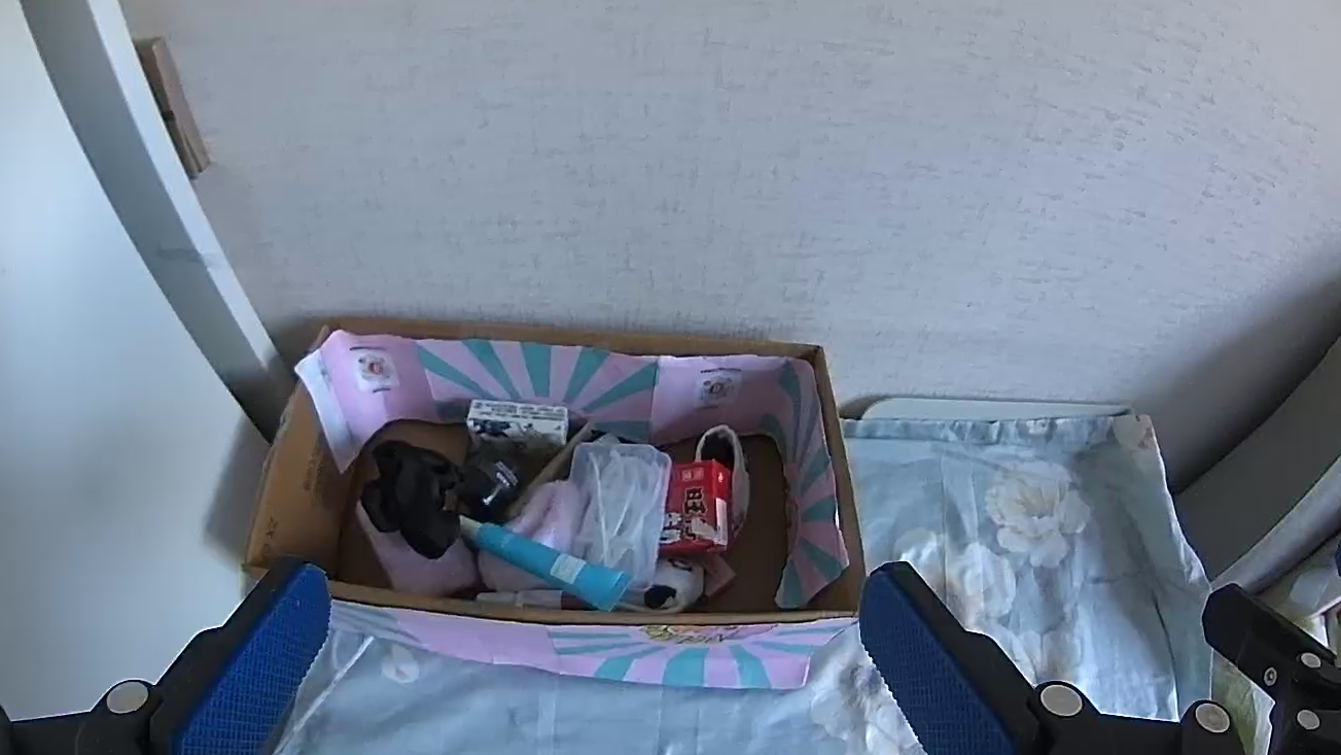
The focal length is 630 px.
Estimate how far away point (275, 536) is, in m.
0.342
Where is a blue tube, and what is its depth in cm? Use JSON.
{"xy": [540, 562], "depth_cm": 33.5}
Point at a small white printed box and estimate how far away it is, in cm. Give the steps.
Pixel: (515, 421)
Edge pixels: (466, 418), (567, 429)
Span in pixels = √((567 - 466)² + (429 - 418)²) = 102 px
True span ≈ 6.8 cm
Depth = focal length × true span / span in pixels = 630 × 6.8 / 102 = 42.0 cm
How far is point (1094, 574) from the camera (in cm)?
38.1
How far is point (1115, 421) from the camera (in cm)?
44.6
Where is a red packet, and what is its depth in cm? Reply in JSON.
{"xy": [693, 509], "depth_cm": 36.4}
